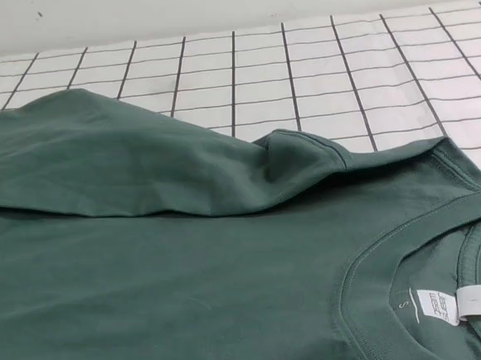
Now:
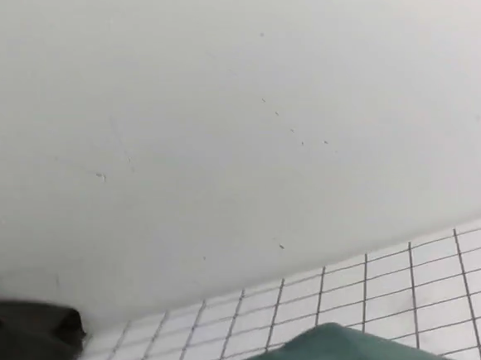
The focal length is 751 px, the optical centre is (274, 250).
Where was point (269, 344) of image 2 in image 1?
[6, 107]
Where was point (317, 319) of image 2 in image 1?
[66, 89]
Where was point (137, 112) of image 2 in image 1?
out of view
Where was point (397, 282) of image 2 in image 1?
[163, 68]
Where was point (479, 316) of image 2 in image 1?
[240, 102]
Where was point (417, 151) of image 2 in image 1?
out of view
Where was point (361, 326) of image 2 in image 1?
[115, 100]
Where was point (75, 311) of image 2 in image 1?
out of view
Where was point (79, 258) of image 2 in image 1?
out of view
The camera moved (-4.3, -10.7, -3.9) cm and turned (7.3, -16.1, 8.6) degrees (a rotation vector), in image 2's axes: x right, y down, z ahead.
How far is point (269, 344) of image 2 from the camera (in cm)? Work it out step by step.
Match in image 1: (6, 107)
Lens distortion: small
Corrected for the turn = (6, 107) rotated by (-7.3, 16.1, -8.6) degrees = (219, 233)
Shift in y = 233 − 344 = -111 px
Pixels from centre = 233 − 250 = -17 px
Depth = (focal length × move down − pixels from centre × move ahead) ÷ shift = (751 × (-10.7) − (-17) × (-3.9)) ÷ (-111) = (-8035.7 − 66.3) ÷ (-111) = -8102 ÷ (-111) = 73.0 cm
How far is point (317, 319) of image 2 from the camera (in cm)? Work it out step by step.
Match in image 1: (66, 89)
Lens distortion: small
Corrected for the turn = (66, 89) rotated by (-7.3, 16.1, -8.6) degrees = (270, 207)
Shift in y = 207 − 319 = -112 px
Pixels from centre = 207 − 250 = -43 px
Depth = (focal length × move down − pixels from centre × move ahead) ÷ shift = (751 × (-10.7) − (-43) × (-3.9)) ÷ (-112) = (-8035.7 − 167.7) ÷ (-112) = -8203.4 ÷ (-112) = 73.2 cm
